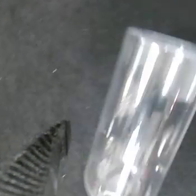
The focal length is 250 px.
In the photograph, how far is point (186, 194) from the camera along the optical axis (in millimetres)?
171

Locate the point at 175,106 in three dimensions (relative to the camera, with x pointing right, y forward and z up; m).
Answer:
(0.048, 0.157, -0.005)

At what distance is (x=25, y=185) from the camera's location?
92mm

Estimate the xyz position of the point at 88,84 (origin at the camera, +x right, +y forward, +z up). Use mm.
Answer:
(-6, 169, 9)

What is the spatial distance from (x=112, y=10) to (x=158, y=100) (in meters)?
0.063

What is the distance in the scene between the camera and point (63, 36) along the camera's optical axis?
0.545 ft

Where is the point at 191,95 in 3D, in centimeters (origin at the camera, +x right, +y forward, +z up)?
(5.7, 15.5, 0.1)

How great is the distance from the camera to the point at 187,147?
0.165m

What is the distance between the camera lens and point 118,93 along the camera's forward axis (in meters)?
0.165

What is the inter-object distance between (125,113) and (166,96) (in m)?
0.028

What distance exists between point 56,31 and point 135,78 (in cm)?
6.0

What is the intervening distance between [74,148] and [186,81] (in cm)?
8.8

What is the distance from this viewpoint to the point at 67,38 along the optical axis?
16.6cm

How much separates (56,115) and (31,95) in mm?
22

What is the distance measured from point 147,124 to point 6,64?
0.343 ft

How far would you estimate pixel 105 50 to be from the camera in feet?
0.535

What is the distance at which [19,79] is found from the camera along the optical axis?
17.7 centimetres

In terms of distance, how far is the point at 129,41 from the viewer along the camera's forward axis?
0.157 metres
